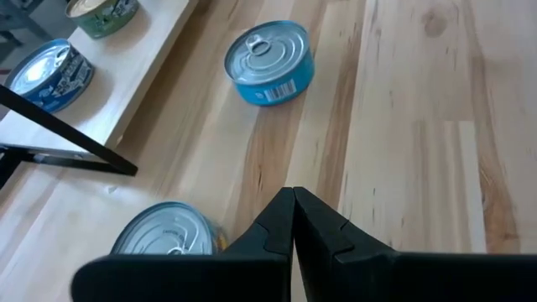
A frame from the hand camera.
<question>For the blue-labelled tin seen at x=269, y=59 and the silver-lidded tin seen at x=170, y=230, whose distance to the camera is larger?</question>
<answer>Looks like the blue-labelled tin.</answer>
<question>Give your best guess for how wide the blue-labelled tin seen at x=269, y=59 is. (Unit: centimetres)</question>
<answer>About 8.0 centimeters across.</answer>
<question>Looking at this photo, what's the depth of the gold-lidded tin seen at x=99, y=16 (centimetres)?</question>
<answer>33.5 centimeters, roughly.</answer>
